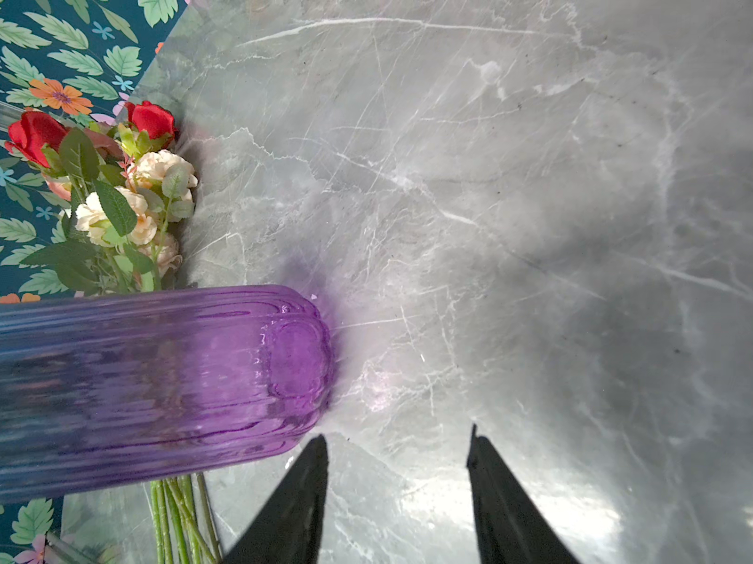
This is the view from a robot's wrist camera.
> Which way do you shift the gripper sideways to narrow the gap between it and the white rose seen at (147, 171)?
left
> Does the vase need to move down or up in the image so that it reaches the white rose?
up
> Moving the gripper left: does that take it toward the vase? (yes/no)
yes
